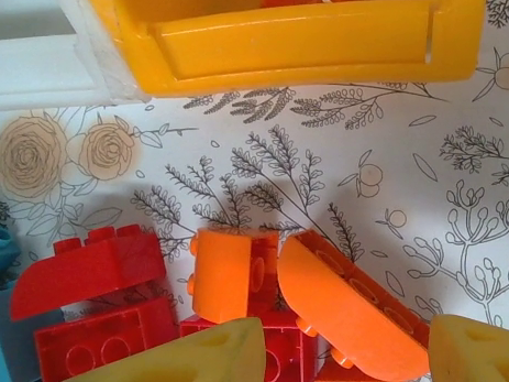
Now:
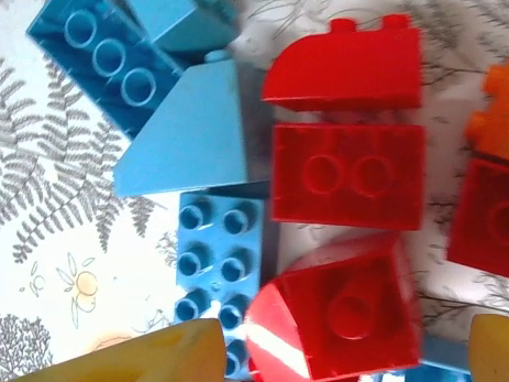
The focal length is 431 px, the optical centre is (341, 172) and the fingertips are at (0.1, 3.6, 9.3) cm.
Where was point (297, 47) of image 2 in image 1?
[29, 274]
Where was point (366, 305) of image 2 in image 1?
out of view
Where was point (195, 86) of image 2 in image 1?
out of view
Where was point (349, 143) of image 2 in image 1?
[95, 331]
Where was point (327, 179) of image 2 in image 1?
[85, 363]
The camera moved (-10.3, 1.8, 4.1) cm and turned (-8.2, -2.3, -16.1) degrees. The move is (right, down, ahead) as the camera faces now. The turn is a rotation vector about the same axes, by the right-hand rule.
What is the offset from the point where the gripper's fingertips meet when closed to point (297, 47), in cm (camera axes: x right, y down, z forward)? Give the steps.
Match in image 1: (29, 274)
Lens distortion: small
Without the rotation = (29, 274) rotated by (8.2, 2.3, 16.1) degrees = (50, 125)
Parallax in x = 50 − 297 = -247 px
Pixels from centre = 50 − 341 = -291 px
Depth = (focal length × move right − pixels from centre × move ahead) / parallax = (431 × (-10.3) − (-291) × 4.1) / (-247) = (-4439.3 − (-1193.1)) / (-247) = -3246.2 / (-247) = 13.1 cm
Right of the camera = (x − centre x) × depth / focal length = (297 − 341) × 13.1 / 431 = -1.3 cm
Down from the camera = (y − centre y) × depth / focal length = (47 − 172) × 13.1 / 431 = -3.8 cm
From the fingertips = (right, down, depth) − fingertips = (-1.3, -3.8, 13.1) − (0.1, 3.6, 9.3) = (-1.4, -7.4, 3.8) cm
Between the fingers? no
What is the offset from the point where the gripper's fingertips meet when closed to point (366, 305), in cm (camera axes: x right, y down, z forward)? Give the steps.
Match in image 1: out of view, so can't triangulate
Estimated depth ≈ 11.6 cm
Right of the camera = (x − centre x) × depth / focal length = (366 − 341) × 11.6 / 431 = 0.7 cm
Down from the camera = (y − centre y) × depth / focal length = (305 − 172) × 11.6 / 431 = 3.6 cm
From the fingertips = (right, down, depth) − fingertips = (0.7, 3.6, 11.6) − (0.1, 3.6, 9.3) = (0.6, 0.0, 2.3) cm
Between the fingers? no
